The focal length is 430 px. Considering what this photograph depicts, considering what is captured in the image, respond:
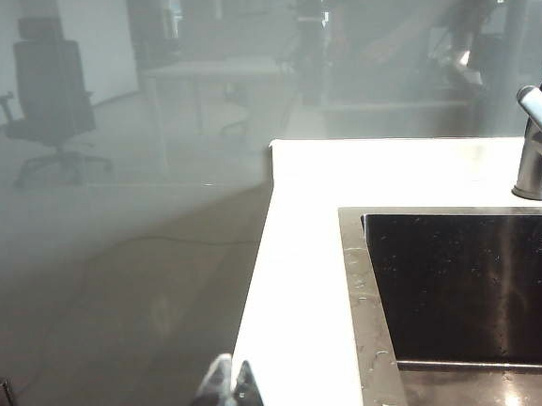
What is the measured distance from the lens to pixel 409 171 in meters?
0.605

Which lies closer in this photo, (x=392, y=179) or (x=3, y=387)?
(x=392, y=179)

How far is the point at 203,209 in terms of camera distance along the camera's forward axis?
672mm

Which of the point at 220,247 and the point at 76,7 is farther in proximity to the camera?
the point at 220,247

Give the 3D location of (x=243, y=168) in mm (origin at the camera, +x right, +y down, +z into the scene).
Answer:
(-41, -52, 643)

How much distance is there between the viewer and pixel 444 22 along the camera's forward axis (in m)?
0.546

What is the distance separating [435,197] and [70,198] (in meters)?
0.547

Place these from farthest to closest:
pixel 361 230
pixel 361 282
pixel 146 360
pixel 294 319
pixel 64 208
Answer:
pixel 146 360 → pixel 64 208 → pixel 361 230 → pixel 361 282 → pixel 294 319

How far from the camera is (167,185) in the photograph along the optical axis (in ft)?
2.175

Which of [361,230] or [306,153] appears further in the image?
[306,153]

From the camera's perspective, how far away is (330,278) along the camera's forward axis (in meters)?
0.372

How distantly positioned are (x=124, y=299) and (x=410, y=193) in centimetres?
50.7

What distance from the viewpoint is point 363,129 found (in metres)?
0.607

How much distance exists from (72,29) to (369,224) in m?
0.477

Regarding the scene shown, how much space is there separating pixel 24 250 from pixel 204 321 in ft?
1.062

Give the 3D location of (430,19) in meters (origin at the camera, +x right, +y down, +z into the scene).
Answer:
(0.204, -0.235, 0.547)

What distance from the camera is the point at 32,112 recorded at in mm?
640

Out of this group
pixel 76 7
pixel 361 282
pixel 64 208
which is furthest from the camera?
pixel 64 208

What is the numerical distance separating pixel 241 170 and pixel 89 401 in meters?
0.563

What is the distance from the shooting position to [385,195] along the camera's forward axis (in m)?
0.563

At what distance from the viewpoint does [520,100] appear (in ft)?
1.460

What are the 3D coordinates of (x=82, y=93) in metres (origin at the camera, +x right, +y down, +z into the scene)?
(-0.273, -0.158, 0.624)

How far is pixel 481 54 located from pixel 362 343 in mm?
448
